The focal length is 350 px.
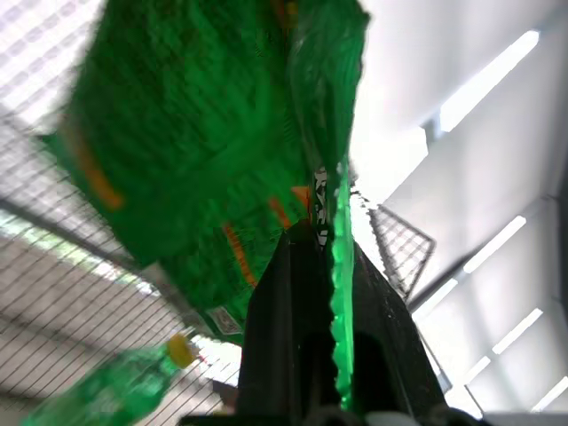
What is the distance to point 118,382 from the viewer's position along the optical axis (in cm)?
29.2

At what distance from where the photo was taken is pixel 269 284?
0.241 ft

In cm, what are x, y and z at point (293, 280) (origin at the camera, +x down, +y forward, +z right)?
(1.4, 7.1, 0.2)

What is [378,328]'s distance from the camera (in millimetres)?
65

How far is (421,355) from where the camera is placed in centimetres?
6.7

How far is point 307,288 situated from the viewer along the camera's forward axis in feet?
0.231

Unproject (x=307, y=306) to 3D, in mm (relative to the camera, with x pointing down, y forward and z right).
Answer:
(18, 68, 5)

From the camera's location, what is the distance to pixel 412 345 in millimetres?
67

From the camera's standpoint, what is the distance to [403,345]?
0.066 m

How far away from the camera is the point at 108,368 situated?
0.996 feet

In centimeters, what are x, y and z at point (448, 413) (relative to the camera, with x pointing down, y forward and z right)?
(3.2, 5.5, 2.7)

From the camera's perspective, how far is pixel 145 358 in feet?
1.017
